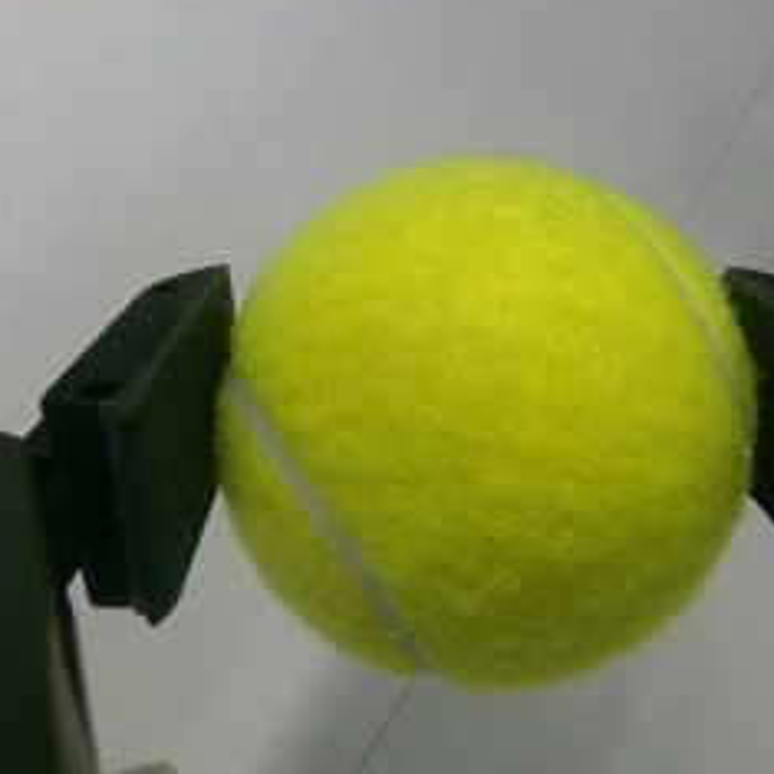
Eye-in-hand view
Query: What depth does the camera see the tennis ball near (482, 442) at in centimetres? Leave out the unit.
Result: 7.9
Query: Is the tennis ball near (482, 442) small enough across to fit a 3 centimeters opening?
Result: no
